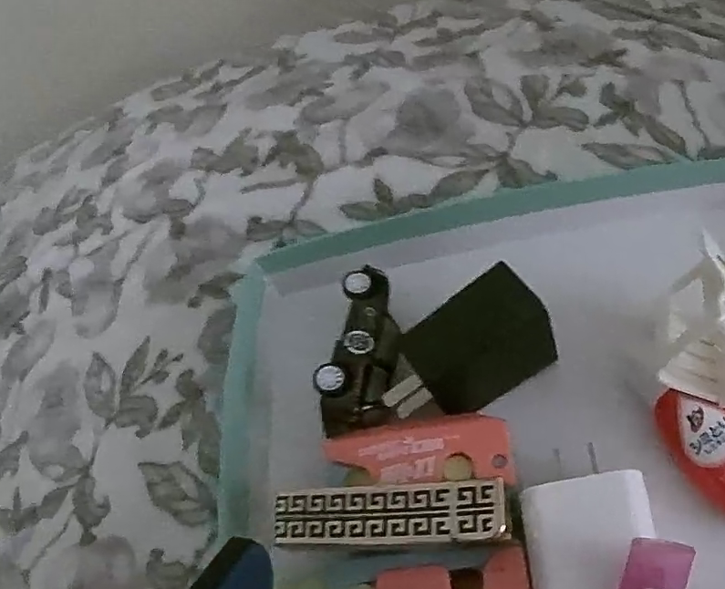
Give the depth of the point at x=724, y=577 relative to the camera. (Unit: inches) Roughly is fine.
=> Depth: 6 inches.
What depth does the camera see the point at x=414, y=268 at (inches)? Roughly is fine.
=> Its depth is about 11 inches.
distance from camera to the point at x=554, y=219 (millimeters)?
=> The point at x=554, y=219 sits about 247 millimeters away.
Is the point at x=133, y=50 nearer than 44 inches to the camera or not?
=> Yes.
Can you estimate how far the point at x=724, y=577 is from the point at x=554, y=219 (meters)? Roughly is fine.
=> Around 0.17 meters.
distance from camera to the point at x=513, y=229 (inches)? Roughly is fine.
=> 10 inches, roughly.
